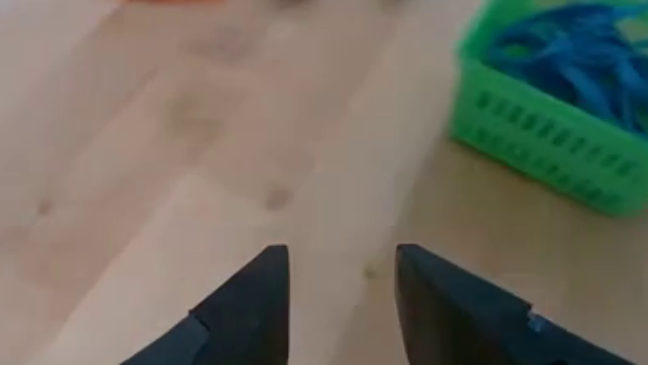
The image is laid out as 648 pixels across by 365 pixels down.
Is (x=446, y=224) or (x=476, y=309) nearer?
(x=476, y=309)

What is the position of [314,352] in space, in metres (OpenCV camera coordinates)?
(-0.004, 0.065, 0.204)

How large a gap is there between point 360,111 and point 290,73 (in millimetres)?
43

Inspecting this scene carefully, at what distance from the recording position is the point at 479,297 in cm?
8.2

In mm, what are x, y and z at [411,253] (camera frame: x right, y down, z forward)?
(16, 13, 103)

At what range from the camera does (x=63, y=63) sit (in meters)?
0.266

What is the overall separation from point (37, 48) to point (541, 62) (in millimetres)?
255

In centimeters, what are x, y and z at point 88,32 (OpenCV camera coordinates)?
(-12.7, -8.1, 28.2)

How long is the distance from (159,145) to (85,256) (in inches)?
2.47

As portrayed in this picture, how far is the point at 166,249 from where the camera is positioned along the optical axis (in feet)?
0.717

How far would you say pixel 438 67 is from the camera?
1.001ft

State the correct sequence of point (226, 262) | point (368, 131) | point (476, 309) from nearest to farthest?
1. point (476, 309)
2. point (226, 262)
3. point (368, 131)

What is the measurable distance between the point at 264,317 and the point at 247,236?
0.513ft

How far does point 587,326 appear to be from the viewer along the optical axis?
0.752 feet

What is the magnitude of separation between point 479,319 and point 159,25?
0.267 m

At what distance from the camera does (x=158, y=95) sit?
0.264 meters

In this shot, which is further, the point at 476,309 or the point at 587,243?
the point at 587,243

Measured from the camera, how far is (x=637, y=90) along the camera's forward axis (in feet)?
0.849

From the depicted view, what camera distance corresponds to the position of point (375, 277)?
0.226 meters

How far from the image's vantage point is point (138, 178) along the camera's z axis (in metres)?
0.236

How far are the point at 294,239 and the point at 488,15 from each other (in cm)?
13.3

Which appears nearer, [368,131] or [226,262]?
[226,262]

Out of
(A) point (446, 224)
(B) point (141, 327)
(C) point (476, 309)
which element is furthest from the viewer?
(A) point (446, 224)
